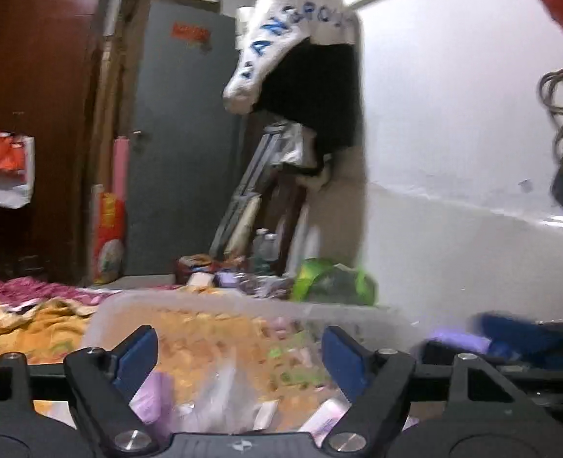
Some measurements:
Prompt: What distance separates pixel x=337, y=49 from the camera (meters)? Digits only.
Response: 1.20

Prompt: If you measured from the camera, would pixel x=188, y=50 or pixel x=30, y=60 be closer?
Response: pixel x=30, y=60

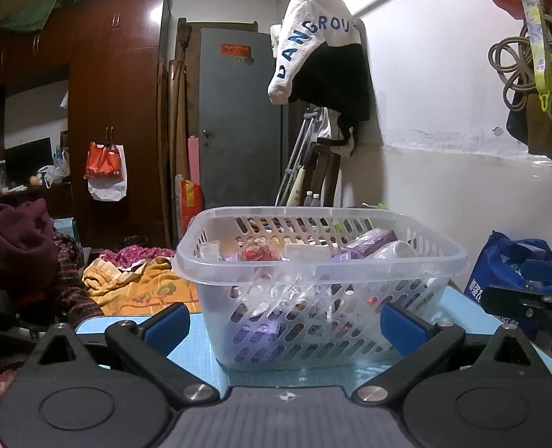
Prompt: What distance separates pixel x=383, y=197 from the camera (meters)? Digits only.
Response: 1.25

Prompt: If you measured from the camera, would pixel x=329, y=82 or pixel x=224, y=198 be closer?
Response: pixel x=329, y=82

